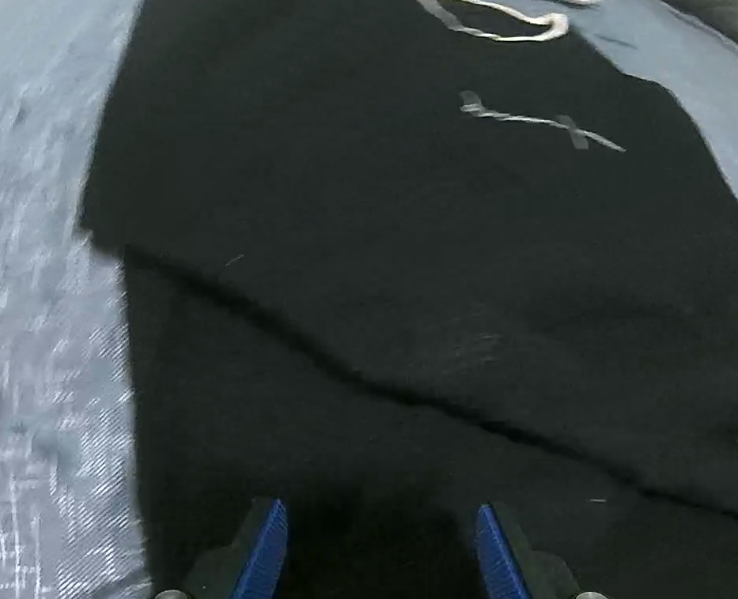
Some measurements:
[request] I'd like the distance from the camera to the spot at 113,28.
(1) 0.328 m
(2) 0.748 m
(3) 0.495 m
(4) 0.217 m
[reply] 4
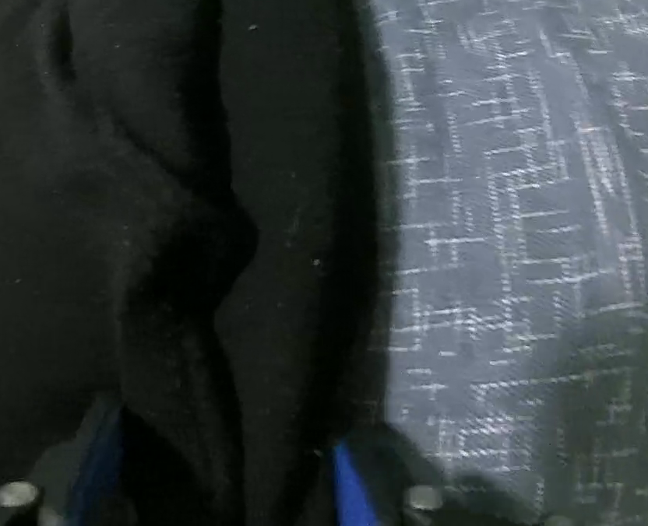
[request] I'd like the distance from the camera to the spot at 463,488.
(1) 0.099 m
(2) 0.421 m
(3) 0.205 m
[reply] 1
